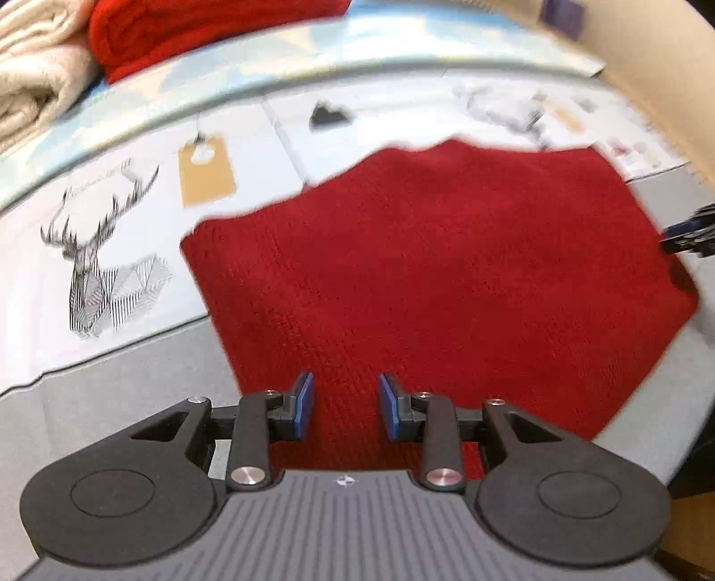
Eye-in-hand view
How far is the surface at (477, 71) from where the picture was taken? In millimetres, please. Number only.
484
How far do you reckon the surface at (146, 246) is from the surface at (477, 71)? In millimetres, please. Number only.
611
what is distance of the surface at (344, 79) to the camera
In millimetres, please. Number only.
428
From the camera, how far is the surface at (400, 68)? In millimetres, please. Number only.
460
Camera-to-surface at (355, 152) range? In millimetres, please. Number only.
339
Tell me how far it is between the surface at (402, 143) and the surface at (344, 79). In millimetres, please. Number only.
187
